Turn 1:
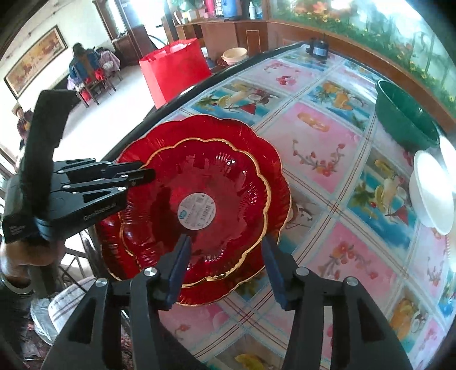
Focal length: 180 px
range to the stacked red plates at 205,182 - 0.198 m
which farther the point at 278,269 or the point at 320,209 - the point at 320,209
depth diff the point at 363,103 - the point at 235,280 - 0.127 m
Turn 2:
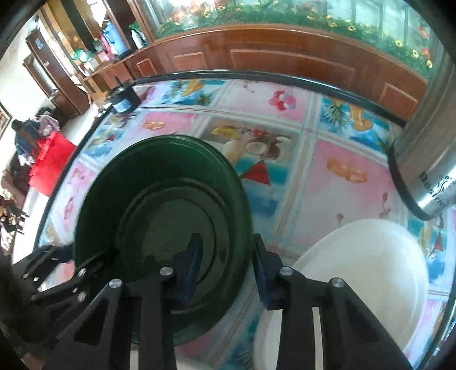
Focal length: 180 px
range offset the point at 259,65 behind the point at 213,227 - 0.612 m
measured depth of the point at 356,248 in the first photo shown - 0.146 m
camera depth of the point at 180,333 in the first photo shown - 0.132 m
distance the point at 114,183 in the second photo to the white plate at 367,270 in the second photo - 0.267 m
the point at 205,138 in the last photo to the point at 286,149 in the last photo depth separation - 0.031 m
